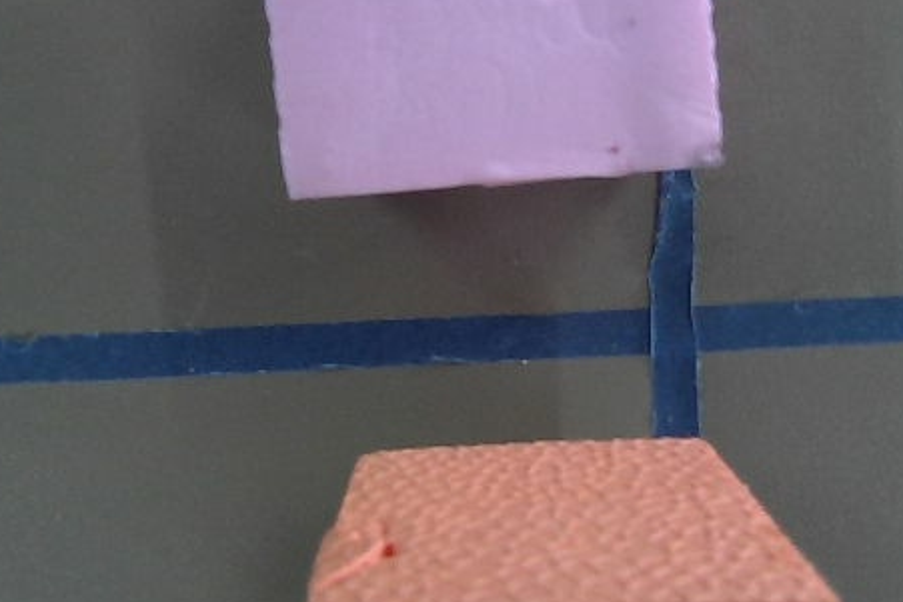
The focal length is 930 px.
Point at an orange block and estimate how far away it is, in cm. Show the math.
Pixel: (543, 559)
Endpoints: (317, 559), (803, 559)
Apparent size = 803 − 317 = 486 px
True size ≈ 5.8 cm
Distance from the camera = focal length × true size ÷ apparent size = 930 × 5.8 ÷ 486 = 11.1 cm
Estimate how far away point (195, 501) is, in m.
0.20
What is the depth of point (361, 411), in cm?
19.4
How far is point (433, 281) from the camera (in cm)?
19.3
